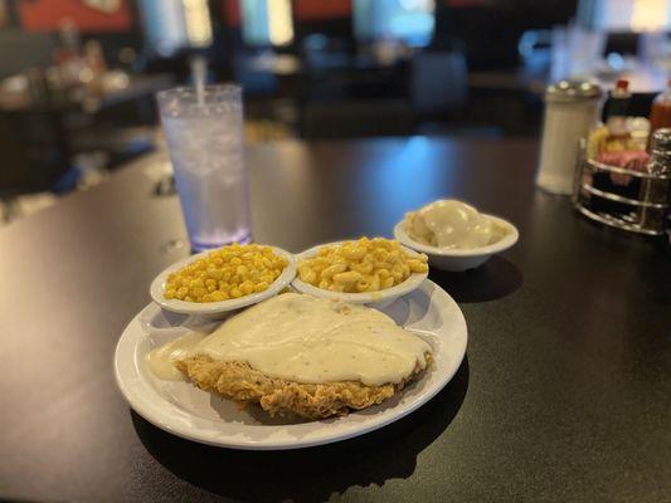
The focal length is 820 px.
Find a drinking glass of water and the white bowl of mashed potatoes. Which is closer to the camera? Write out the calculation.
Drinking glass of water: pixel (208, 162), depth ≈ 85.6 cm
White bowl of mashed potatoes: pixel (455, 234), depth ≈ 77.3 cm
Compare the depths: 77.3 < 85.6
Closer to the camera: white bowl of mashed potatoes
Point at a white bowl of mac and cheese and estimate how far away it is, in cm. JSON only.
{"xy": [360, 270], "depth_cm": 67.0}
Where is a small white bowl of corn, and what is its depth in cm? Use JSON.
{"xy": [223, 279], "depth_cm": 67.2}
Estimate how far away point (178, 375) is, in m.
0.615
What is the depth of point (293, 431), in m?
0.548
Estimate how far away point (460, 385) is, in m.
0.621
